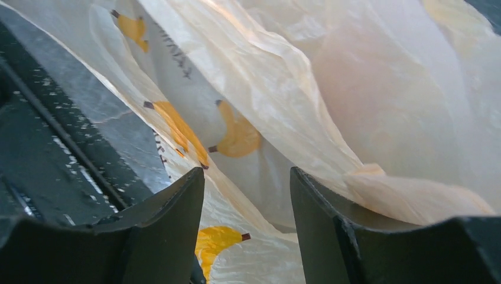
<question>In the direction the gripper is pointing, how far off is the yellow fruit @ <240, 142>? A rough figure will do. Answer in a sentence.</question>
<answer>It's 6 centimeters.</answer>
